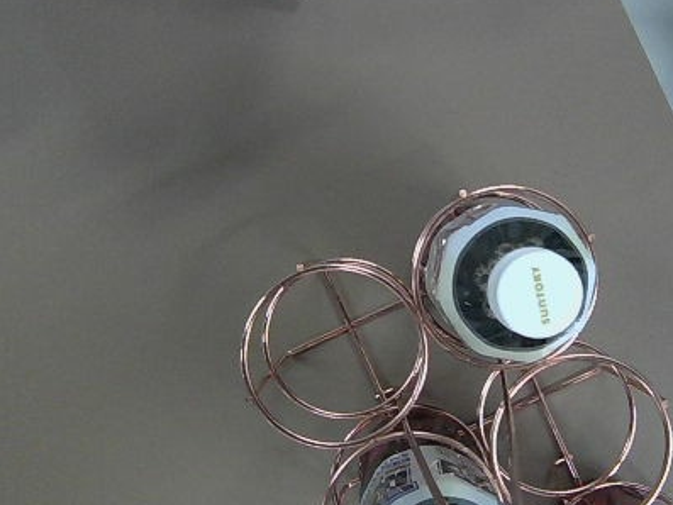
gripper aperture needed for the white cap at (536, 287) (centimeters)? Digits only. 3.7
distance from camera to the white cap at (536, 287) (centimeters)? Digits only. 30.8
